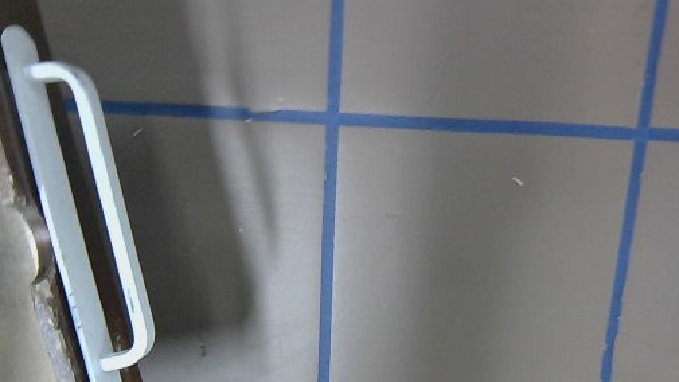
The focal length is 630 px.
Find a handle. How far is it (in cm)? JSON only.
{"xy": [31, 73], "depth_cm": 32.0}
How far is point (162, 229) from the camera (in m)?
0.500
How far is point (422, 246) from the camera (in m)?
0.505
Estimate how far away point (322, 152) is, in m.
0.487
